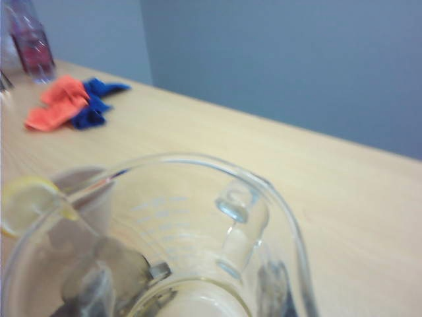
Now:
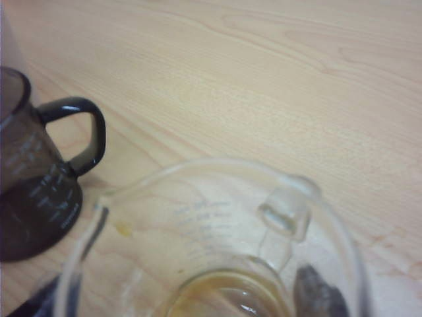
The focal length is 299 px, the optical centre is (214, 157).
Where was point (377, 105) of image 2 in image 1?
[324, 257]
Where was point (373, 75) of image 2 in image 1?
[324, 233]
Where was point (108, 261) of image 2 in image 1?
out of view
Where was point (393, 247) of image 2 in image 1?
out of view
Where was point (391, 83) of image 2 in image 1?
[334, 240]
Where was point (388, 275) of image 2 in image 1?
out of view
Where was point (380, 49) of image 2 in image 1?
[331, 212]
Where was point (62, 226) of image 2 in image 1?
out of view
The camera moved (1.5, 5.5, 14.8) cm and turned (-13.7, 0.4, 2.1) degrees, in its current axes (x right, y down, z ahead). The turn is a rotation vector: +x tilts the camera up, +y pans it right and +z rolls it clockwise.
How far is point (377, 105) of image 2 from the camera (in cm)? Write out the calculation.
Match in image 1: (324, 257)
Lens distortion: small
Corrected for the turn = (324, 257) rotated by (13.7, -0.4, -2.1) degrees = (319, 178)
Parallax in y = 178 - 105 = 73 px
Pixels from centre = 178 - 157 = 21 px
Depth = (focal length · move down - pixels from centre · move ahead) / parallax = (299 · 5.5 - 21 · 14.8) / 73 = (1644.5 - 310.8) / 73 = 1333.7 / 73 = 18.3 cm
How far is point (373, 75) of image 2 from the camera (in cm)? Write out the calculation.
Match in image 1: (324, 233)
Lens distortion: small
Corrected for the turn = (324, 233) rotated by (13.7, -0.4, -2.1) degrees = (320, 156)
Parallax in y = 156 - 75 = 81 px
Pixels from centre = 156 - 157 = -1 px
Depth = (focal length · move down - pixels from centre · move ahead) / parallax = (299 · 5.5 - (-1) · 14.8) / 81 = (1644.5 - (-14.8)) / 81 = 1659.3 / 81 = 20.5 cm
